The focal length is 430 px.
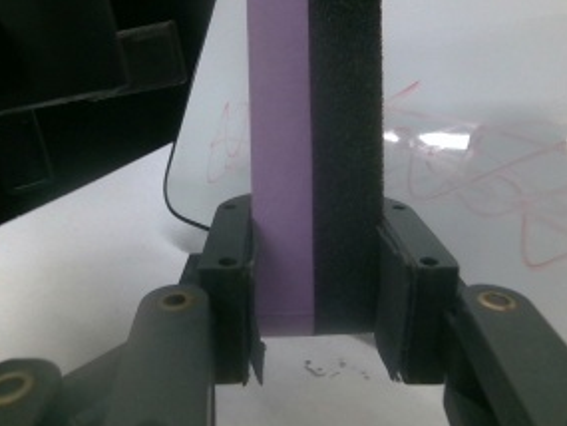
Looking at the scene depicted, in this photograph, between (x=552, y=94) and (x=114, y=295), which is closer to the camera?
(x=552, y=94)

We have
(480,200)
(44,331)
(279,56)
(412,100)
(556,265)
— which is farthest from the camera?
(44,331)

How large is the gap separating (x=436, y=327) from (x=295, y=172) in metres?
0.036

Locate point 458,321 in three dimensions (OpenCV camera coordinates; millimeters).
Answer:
(28, 17, 70)

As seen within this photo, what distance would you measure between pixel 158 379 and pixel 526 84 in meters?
0.175

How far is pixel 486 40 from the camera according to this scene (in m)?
0.182

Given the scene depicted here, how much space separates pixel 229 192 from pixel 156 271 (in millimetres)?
81

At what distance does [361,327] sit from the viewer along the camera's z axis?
86 millimetres

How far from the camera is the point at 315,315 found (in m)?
0.085

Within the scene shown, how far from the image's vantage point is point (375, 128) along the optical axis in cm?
7.8

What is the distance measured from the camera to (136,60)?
0.551ft

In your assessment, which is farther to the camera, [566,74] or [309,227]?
[566,74]

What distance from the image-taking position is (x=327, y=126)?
77 mm

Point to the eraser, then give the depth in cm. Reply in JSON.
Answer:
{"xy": [311, 116], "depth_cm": 7.7}

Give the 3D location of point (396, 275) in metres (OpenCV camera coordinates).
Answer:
(0.020, 0.011, 0.076)

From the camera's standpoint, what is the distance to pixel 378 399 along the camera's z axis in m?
0.181

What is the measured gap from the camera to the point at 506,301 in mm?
69

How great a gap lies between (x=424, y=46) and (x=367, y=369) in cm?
14.9
